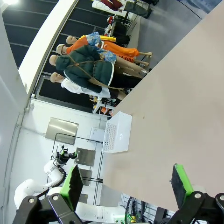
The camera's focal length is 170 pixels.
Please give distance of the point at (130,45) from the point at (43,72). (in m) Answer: About 2.66 metres.
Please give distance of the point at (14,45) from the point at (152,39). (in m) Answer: About 3.70 metres.
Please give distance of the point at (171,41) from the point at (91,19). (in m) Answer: About 4.15 metres.
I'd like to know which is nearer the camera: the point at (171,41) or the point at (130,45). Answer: The point at (171,41).
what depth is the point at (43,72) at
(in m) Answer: About 4.45 metres.
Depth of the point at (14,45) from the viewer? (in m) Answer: About 4.01 metres.
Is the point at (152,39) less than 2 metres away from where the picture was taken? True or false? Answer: False.
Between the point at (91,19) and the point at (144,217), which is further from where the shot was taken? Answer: The point at (91,19).
